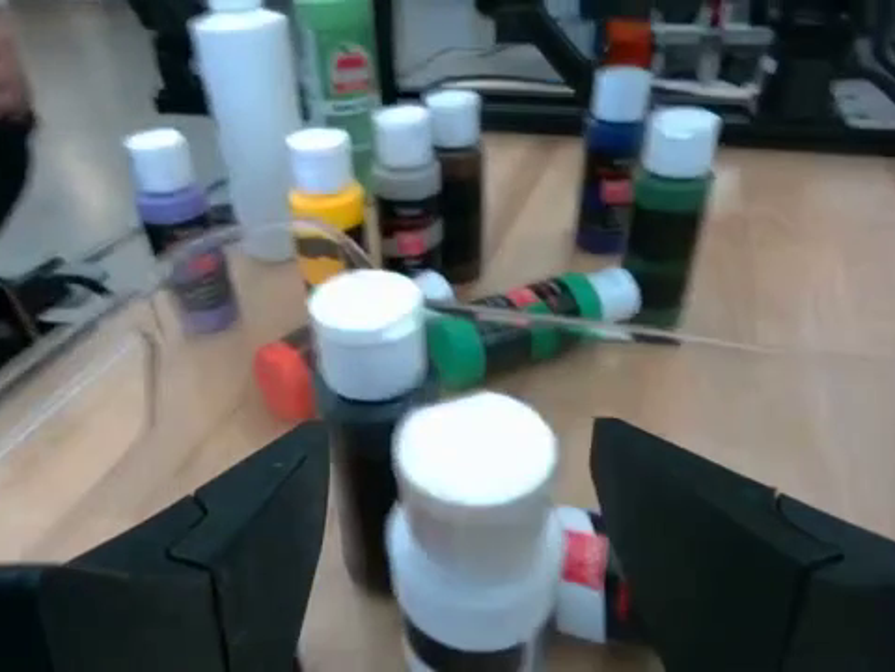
Prompt: Which vertical direction, in this photo, should the gripper move to put distance between itself and the green bottle @ (342, 84)?
Response: down

Prompt: Given that the green bottle @ (342, 84) won't move, must the white cap @ (685, 127) go left or right to reach it?
Response: left

Prompt: Is the purple bottle @ (170, 202) within reach for the gripper fingertips if they can only go 0.091 m in a straight line? (yes/no)
Response: no

Prompt: which vertical way in the frame should the gripper move to stay clear of the white cap @ (685, 127)?
Response: down

Prompt: Would carrying the white cap @ (685, 127) to the green bottle @ (342, 84) move it farther from the camera or closer to the camera?
Response: farther

